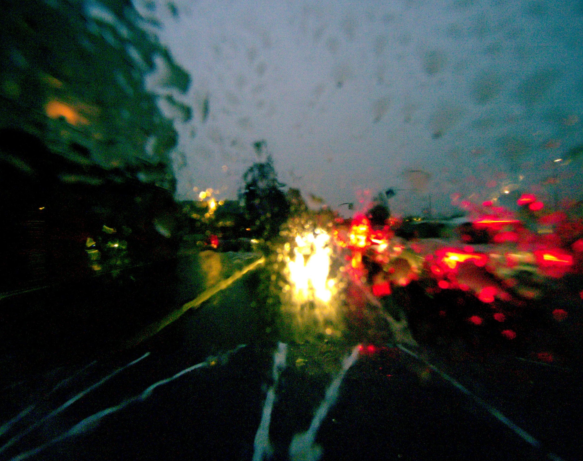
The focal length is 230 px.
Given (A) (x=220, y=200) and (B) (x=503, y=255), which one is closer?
(B) (x=503, y=255)

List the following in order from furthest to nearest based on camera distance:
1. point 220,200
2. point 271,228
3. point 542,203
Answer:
point 220,200
point 271,228
point 542,203

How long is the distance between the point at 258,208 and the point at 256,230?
3235 millimetres

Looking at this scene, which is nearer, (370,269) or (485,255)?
(485,255)

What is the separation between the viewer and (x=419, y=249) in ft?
16.4

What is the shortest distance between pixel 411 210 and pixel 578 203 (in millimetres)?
38831

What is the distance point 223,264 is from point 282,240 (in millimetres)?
21417

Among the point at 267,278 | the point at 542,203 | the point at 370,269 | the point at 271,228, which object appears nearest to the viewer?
the point at 542,203

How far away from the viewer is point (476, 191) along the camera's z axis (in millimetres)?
48755

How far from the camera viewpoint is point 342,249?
14932mm

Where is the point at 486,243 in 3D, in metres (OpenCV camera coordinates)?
(3.14, 0.21, 3.79)

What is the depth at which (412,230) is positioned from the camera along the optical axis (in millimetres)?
5813

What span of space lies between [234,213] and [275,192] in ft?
84.2

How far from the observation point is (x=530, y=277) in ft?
11.7

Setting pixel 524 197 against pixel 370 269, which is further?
pixel 370 269

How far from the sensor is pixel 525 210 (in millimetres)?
3799

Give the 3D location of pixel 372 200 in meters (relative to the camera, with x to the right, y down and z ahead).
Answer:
(12.90, -4.88, 36.88)

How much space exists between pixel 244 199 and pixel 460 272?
1213 inches

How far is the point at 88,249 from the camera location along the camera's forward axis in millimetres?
6573

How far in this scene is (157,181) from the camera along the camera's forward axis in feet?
32.4

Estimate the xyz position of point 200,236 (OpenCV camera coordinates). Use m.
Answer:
(-18.47, 1.27, 44.77)

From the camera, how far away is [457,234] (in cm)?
412

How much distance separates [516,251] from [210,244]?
30.2m
